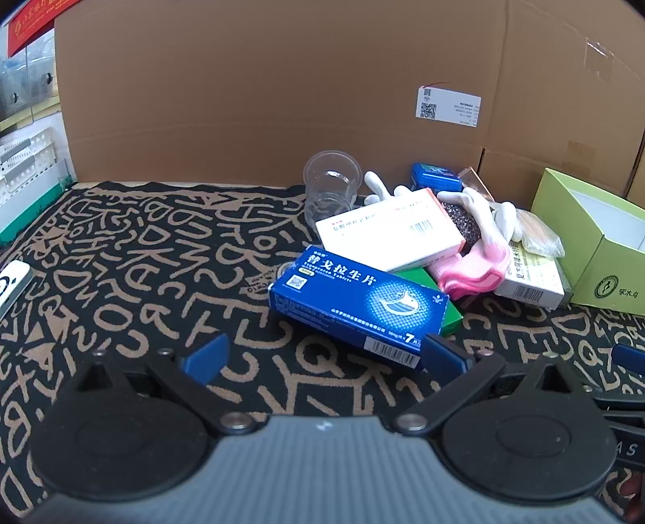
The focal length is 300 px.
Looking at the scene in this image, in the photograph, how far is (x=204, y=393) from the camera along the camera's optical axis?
71 millimetres

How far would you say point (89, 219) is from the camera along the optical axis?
0.994ft

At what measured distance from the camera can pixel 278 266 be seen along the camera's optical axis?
26.0 centimetres

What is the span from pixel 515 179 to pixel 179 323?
0.433 m

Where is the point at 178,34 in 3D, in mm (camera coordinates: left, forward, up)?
(180, 259, 283)

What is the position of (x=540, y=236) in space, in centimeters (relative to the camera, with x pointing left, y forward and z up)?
(-20.8, 23.3, 2.5)

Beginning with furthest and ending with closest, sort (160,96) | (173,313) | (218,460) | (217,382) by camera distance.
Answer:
(160,96) → (173,313) → (217,382) → (218,460)

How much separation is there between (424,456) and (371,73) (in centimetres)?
34.9

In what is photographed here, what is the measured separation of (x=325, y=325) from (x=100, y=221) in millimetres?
319

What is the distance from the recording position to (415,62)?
0.892ft

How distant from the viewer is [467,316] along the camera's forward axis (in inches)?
8.93

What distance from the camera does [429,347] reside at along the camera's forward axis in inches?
4.93

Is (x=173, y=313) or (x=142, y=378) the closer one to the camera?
(x=142, y=378)

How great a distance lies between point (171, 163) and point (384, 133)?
0.295m

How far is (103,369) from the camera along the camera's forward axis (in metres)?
0.074

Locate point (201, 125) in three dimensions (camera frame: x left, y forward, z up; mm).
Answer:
(160, 339, 179)

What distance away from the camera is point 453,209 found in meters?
0.283

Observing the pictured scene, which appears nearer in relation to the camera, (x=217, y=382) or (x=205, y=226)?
(x=217, y=382)

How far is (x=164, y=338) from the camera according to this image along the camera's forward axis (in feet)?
0.623

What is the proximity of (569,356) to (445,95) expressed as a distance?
0.307 m

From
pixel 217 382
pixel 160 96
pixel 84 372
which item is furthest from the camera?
pixel 160 96

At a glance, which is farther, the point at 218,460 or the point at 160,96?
the point at 160,96

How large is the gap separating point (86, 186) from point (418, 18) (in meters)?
0.535
